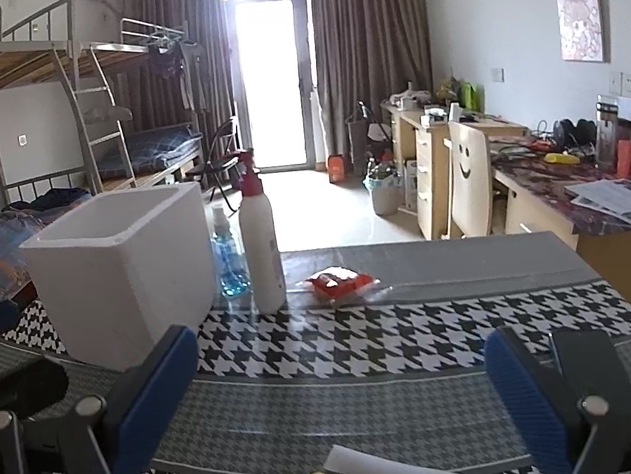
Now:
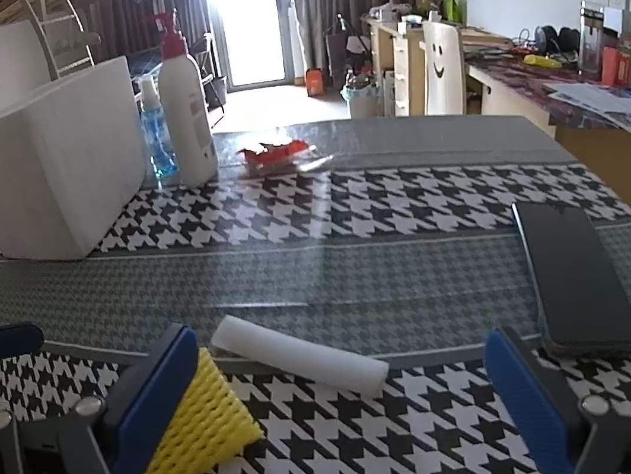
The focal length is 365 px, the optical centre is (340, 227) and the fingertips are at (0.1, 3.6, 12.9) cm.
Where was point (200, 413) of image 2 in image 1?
out of view
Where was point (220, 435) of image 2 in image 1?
out of view
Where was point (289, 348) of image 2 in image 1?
[389, 469]
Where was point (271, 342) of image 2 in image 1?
[374, 465]
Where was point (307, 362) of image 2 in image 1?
out of view
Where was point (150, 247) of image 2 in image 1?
[239, 374]
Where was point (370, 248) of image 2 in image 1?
[439, 381]
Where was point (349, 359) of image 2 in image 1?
out of view
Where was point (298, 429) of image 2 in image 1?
out of view
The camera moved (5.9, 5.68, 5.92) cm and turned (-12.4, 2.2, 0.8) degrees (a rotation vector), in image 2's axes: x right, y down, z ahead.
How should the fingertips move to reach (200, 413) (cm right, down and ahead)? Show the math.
Match in image 1: out of view, so can't triangulate
Estimated depth ≈ 15.9 cm
Right of the camera ≈ -7.2 cm
Down from the camera ≈ 9.5 cm
Offset = (right, down, depth) - fingertips = (-7.2, 9.5, 15.9) - (0.1, 3.6, 12.9) = (-7.3, 5.9, 3.0) cm
Is that point where the fingertips would close? no
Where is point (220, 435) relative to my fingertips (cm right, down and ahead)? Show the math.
Match in image 1: out of view, so can't triangulate
Estimated depth ≈ 15.0 cm
Right of the camera ≈ -5.9 cm
Down from the camera ≈ 10.2 cm
Offset = (right, down, depth) - fingertips = (-5.9, 10.2, 15.0) - (0.1, 3.6, 12.9) = (-6.0, 6.6, 2.1) cm
Is that point where the fingertips would close? no
